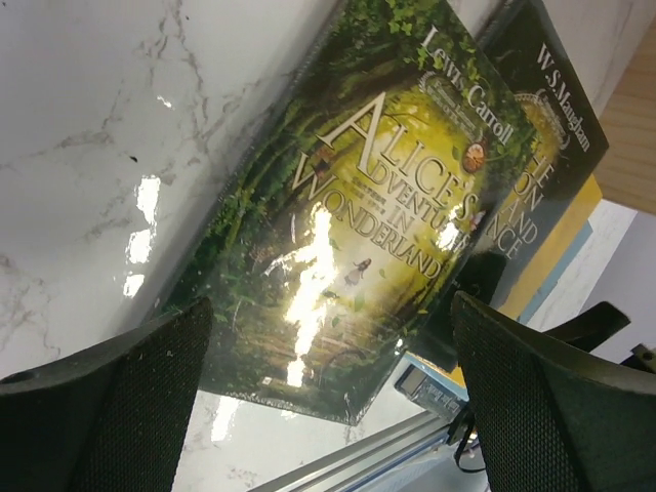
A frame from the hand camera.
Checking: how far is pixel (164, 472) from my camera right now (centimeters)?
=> The depth is 10.6 cm.
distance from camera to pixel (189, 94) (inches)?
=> Close to 5.9 in.
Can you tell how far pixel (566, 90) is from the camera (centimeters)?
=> The camera is 26.1 cm from pixel (566, 90).
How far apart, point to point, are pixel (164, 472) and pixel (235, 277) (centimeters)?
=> Best guess: 8.7 cm.
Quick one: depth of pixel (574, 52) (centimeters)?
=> I'd estimate 31.4 cm.
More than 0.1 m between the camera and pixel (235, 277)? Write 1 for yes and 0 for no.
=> 1
